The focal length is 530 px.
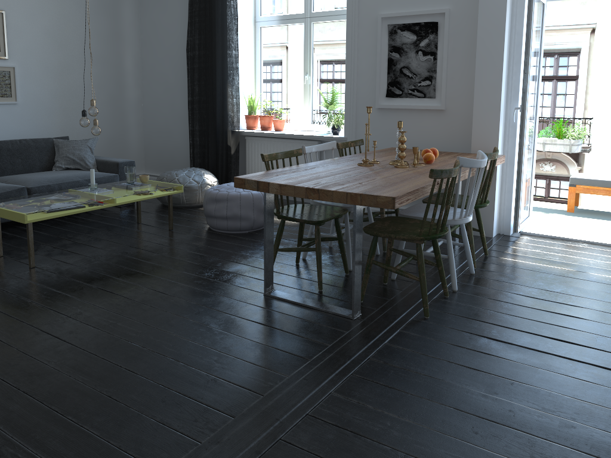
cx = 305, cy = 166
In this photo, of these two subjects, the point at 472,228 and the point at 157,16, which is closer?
the point at 472,228

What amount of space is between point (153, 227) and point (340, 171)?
215 centimetres

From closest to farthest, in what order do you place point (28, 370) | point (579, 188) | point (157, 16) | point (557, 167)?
point (28, 370)
point (579, 188)
point (157, 16)
point (557, 167)

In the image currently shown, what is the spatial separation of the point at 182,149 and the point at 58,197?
16.4ft

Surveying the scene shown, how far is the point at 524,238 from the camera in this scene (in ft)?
14.7

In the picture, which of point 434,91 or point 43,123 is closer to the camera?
point 434,91

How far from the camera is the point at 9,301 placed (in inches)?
119

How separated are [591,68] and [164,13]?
30.4ft

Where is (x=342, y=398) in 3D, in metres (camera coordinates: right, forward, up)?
(0.15, 2.10, -0.93)

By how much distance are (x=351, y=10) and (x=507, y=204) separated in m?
2.35

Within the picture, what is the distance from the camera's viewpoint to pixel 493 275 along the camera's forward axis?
3553mm

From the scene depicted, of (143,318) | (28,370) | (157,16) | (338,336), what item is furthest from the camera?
(157,16)

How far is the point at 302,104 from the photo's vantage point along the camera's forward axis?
6215 mm

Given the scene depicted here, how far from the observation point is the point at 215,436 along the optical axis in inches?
72.7

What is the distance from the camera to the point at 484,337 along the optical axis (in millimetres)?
2636

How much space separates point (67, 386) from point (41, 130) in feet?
14.6

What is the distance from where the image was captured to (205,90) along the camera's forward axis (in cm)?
619

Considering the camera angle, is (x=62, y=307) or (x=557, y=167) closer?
(x=62, y=307)

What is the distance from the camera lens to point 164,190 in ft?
15.0

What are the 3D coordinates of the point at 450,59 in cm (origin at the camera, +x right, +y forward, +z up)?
(130, 471, 96)

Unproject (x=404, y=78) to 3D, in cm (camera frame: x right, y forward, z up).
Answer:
(94, 496, 83)

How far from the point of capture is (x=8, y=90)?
557 centimetres

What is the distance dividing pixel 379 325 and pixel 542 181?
10847 millimetres
